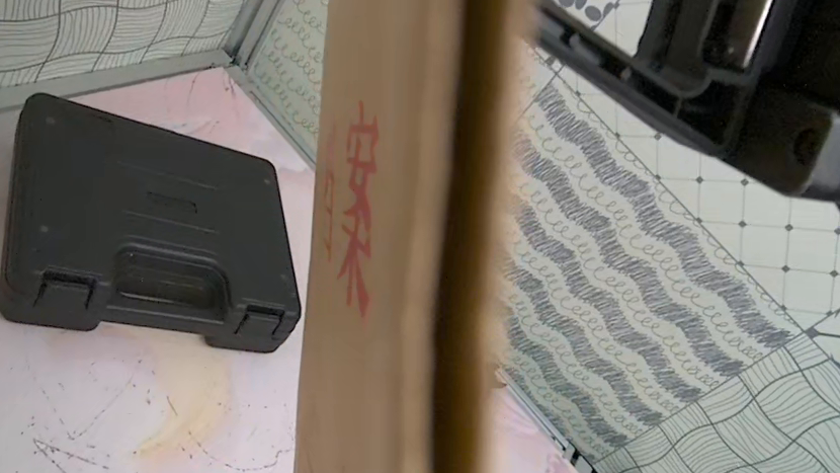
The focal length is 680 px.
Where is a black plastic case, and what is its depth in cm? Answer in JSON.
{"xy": [153, 228], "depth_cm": 55.4}
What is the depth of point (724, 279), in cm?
71.5
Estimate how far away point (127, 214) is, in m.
0.548
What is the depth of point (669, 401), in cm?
79.7
